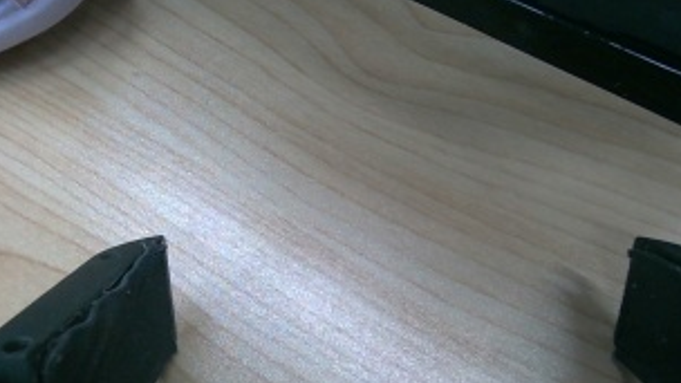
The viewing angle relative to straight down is 31 deg.
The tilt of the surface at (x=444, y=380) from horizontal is 0 deg.
